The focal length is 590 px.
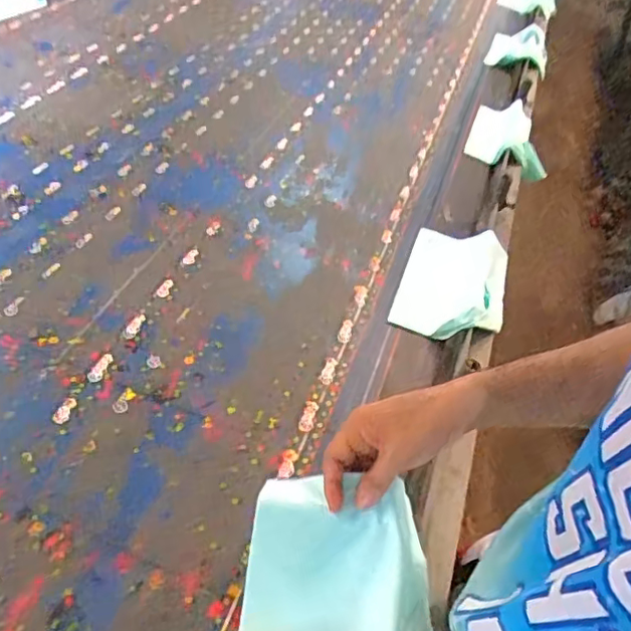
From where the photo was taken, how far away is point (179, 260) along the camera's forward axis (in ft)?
2.868

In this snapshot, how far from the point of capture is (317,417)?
700 mm

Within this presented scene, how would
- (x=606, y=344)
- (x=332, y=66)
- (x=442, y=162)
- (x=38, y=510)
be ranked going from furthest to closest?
(x=332, y=66) > (x=442, y=162) > (x=38, y=510) > (x=606, y=344)

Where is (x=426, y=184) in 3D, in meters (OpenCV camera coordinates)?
(0.208, -0.246, 1.122)

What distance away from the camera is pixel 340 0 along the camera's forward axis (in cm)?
184.8

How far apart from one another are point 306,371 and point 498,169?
70.6 cm

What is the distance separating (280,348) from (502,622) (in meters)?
0.454

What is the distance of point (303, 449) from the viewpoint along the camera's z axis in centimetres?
66.7

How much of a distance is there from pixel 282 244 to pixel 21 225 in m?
0.402

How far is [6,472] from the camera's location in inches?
23.70

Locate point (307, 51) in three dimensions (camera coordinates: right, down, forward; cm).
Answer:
(-2.0, -67.7, 152.7)

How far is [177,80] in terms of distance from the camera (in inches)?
51.18

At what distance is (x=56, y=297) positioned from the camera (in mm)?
782

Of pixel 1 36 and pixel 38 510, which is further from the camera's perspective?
pixel 1 36

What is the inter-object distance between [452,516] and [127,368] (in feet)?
1.346

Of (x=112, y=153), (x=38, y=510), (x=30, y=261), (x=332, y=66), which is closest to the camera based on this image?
(x=38, y=510)

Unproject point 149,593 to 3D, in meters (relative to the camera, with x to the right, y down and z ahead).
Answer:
(-0.151, 0.253, 0.535)

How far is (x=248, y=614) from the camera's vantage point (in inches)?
19.88

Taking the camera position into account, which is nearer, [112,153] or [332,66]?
[112,153]

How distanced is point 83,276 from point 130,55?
822mm

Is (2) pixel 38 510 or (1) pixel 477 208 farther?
(1) pixel 477 208

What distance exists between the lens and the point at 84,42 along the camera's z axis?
1.443 metres

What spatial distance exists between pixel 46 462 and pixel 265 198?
1.872ft
